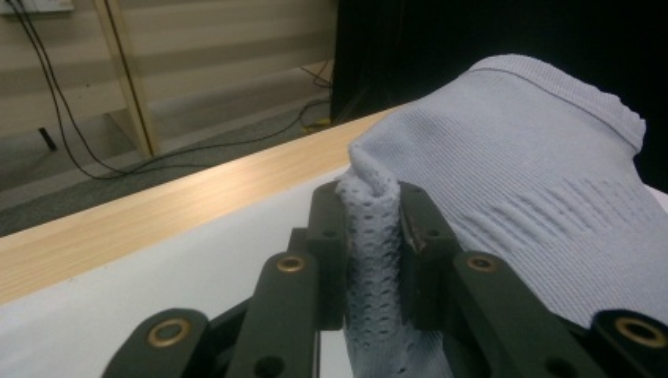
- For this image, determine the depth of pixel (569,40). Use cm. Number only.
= 86.5
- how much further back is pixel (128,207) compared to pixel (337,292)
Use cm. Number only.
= 27.5
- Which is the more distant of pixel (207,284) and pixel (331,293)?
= pixel (207,284)
